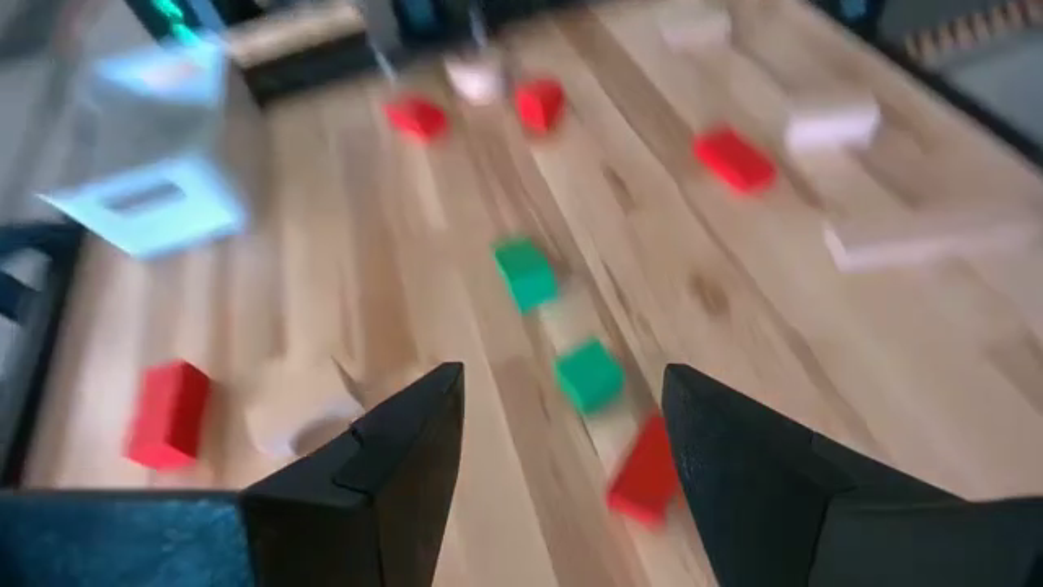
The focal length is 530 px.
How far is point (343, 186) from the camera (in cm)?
47.6
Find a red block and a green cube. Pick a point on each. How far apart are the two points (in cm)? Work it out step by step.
Red block: pixel (175, 383), depth ≈ 34.2 cm
Green cube: pixel (589, 369), depth ≈ 30.3 cm
Difference across the image ≈ 26.6 cm
Depth difference = 34.2 - 30.3 = 3.9 cm
Total distance = √(difference across the image² + depth difference²) = √(26.6² + 3.9²) = 26.9 cm
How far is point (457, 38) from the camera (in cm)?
57.0
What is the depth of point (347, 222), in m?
0.448
